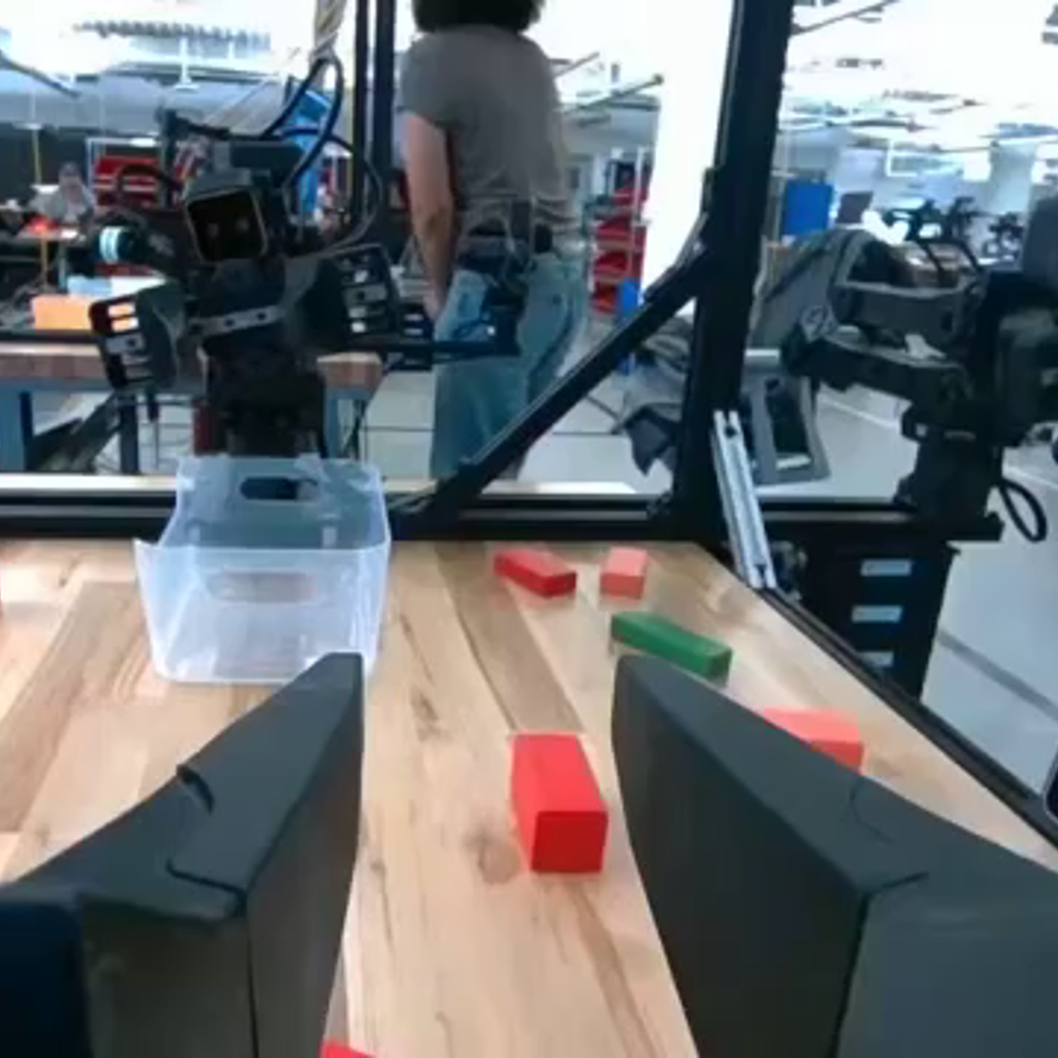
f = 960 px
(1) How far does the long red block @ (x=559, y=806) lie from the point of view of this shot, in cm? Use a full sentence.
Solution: The long red block @ (x=559, y=806) is at a depth of 38 cm.
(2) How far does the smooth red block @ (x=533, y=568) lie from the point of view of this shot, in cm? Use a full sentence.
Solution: The smooth red block @ (x=533, y=568) is at a depth of 68 cm.
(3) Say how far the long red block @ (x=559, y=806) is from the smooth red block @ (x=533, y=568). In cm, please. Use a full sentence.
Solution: Measured in 3D, the distance from the long red block @ (x=559, y=806) to the smooth red block @ (x=533, y=568) is 31 cm.
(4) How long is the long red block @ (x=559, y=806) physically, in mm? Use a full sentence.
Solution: The estimated length of the long red block @ (x=559, y=806) is 60 mm.
